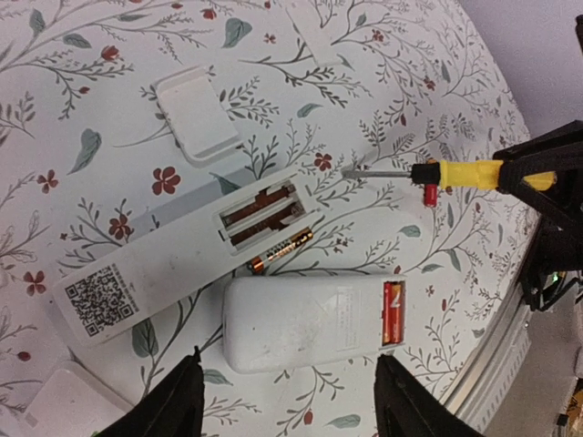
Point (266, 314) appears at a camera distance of 15.7 centimeters.
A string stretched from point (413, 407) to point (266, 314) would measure 10.4 centimeters.
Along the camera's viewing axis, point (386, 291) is 20.1 centimeters out.
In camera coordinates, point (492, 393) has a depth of 27.1 centimeters.
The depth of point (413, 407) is 6.2 centimeters.
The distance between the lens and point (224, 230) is 15.6 centimeters.
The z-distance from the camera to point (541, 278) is 34.0 centimeters.
